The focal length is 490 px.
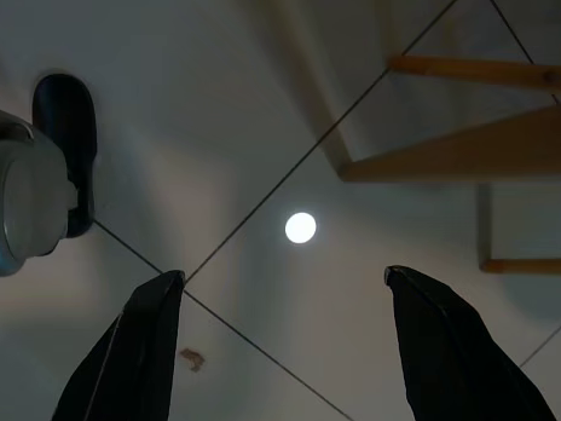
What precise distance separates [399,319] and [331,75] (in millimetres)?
613

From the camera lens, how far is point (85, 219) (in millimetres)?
609

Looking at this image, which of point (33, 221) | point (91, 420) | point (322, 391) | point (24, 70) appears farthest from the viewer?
point (322, 391)

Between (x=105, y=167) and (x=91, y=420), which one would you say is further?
(x=105, y=167)

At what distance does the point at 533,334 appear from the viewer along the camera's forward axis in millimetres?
889

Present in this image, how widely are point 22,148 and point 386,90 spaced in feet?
1.759

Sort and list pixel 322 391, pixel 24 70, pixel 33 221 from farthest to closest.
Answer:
pixel 322 391 → pixel 24 70 → pixel 33 221

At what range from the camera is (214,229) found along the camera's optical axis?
26.92 inches

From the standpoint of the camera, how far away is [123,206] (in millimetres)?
642

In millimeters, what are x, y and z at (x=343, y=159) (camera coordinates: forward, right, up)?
(715, 90, 74)

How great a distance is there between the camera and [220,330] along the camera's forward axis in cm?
72.9

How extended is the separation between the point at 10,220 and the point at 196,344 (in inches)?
19.54

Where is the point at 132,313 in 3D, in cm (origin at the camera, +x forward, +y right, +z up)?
(8.5, -2.6, -1.8)

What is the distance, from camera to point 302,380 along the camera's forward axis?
0.774m

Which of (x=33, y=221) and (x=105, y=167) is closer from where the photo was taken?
(x=33, y=221)

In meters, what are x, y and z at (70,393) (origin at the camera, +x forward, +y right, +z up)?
(0.072, -0.032, -0.028)

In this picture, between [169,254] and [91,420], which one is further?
[169,254]

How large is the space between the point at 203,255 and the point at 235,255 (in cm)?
4.6

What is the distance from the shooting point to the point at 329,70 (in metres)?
0.681

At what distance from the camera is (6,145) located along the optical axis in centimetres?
28.0

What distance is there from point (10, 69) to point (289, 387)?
1.946ft

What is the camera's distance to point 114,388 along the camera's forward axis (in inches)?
2.79

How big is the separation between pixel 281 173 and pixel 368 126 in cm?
14.3
